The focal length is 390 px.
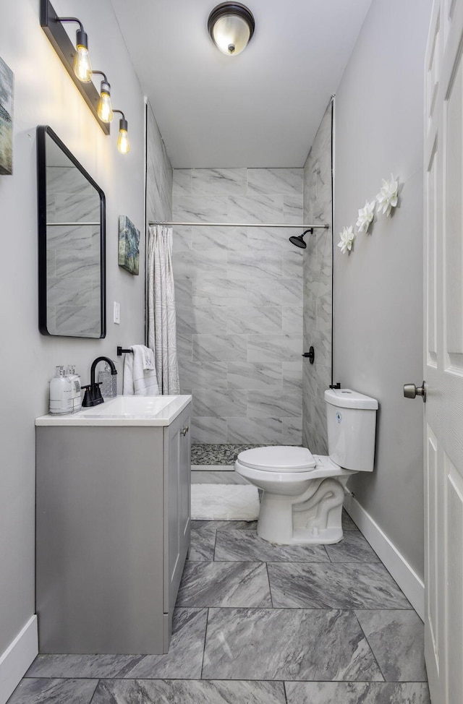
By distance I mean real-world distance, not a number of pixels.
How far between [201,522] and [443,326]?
5.82ft

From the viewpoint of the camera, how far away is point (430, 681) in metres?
1.03

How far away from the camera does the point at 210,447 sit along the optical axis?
3.55 metres

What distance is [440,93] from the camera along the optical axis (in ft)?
2.87

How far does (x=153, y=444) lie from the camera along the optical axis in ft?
4.05

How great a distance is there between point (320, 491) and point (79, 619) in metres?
1.22

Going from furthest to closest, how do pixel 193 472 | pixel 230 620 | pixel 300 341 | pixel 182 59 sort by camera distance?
1. pixel 300 341
2. pixel 193 472
3. pixel 182 59
4. pixel 230 620

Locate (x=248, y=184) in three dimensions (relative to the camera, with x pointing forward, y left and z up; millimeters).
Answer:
(3727, -164, 1612)

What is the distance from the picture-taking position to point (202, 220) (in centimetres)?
373

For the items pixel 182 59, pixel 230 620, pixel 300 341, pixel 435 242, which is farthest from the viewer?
pixel 300 341

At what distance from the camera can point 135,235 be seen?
7.72ft

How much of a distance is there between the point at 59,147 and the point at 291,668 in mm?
1859

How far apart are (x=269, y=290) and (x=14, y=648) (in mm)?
3118

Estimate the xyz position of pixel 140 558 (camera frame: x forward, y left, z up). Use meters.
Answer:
(1.24, 0.29, -0.66)

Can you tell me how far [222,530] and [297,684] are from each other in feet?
3.25

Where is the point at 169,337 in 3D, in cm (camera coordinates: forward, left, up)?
(280, 45, 11)

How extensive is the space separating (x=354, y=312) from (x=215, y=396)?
1829 millimetres

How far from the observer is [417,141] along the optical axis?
1.46 m

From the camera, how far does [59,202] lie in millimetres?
1373

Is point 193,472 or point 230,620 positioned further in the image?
point 193,472

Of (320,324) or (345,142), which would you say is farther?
(320,324)

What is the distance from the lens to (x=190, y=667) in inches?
46.7
